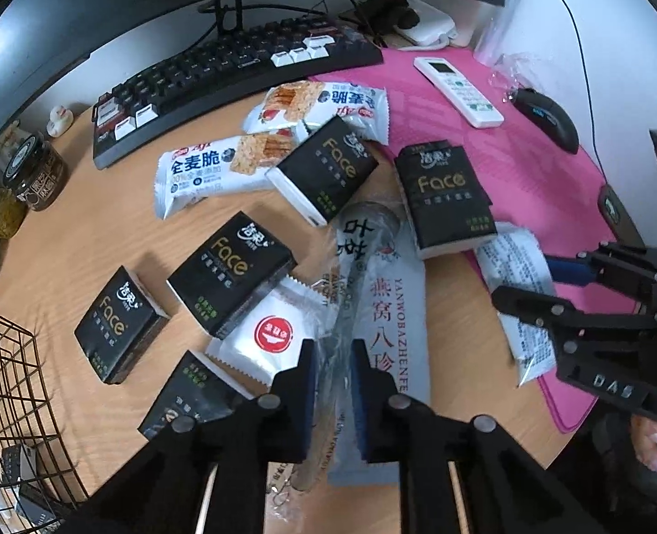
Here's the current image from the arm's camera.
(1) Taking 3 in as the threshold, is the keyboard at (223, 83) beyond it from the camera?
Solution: Yes.
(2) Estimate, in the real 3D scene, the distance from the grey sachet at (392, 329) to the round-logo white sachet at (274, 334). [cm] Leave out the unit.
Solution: 6.3
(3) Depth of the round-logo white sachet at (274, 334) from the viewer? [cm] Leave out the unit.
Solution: 14.7
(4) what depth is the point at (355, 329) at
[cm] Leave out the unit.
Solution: 12.9
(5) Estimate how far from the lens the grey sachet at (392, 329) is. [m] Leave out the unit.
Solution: 0.130
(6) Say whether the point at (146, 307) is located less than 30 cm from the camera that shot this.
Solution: Yes.
